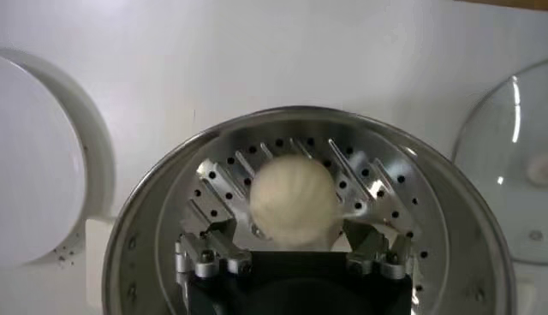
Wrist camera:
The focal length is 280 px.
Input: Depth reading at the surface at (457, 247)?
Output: 25.0 centimetres
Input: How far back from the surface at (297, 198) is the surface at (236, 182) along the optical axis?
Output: 4.7 centimetres
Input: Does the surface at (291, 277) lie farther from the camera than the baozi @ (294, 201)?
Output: no
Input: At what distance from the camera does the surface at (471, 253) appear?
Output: 23.0 centimetres
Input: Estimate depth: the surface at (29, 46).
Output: 39.3 centimetres
